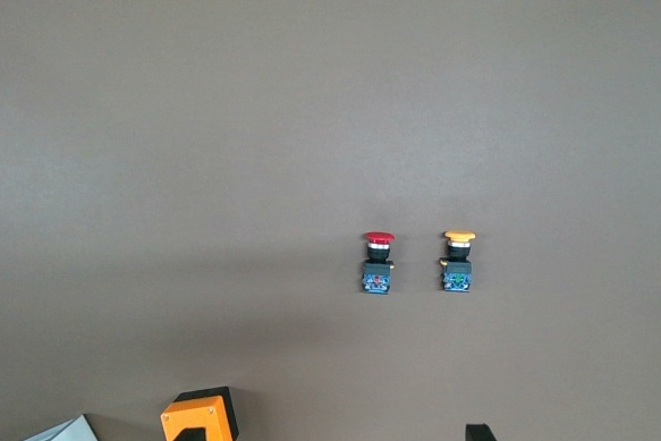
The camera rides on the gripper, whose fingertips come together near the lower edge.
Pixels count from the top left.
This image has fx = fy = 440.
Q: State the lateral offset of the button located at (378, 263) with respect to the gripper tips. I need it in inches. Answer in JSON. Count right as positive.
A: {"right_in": 1.2}
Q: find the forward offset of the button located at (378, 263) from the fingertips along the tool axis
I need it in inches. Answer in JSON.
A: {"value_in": 16.1}
